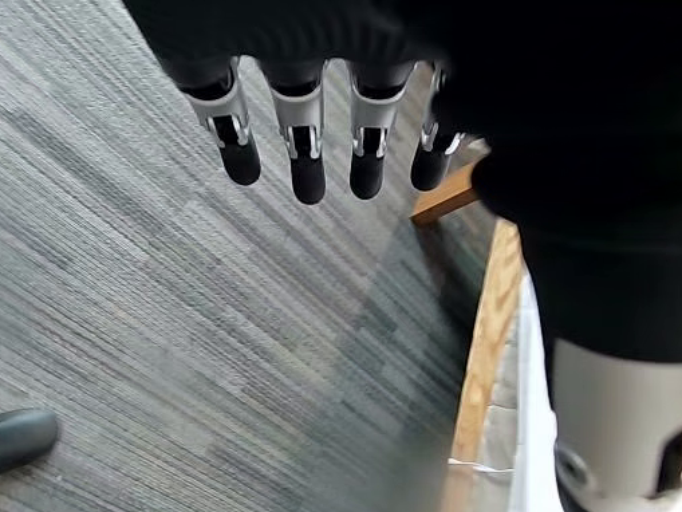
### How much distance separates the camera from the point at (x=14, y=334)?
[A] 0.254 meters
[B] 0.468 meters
B

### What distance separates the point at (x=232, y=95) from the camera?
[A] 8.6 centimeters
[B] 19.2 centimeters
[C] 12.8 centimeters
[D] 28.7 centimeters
C

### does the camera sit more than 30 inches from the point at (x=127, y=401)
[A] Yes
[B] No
B

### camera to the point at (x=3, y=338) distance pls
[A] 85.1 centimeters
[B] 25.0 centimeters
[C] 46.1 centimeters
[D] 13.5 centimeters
C

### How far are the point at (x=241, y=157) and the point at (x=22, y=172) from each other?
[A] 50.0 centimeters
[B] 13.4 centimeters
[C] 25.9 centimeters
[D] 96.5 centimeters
A

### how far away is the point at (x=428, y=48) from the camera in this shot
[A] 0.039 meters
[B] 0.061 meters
B

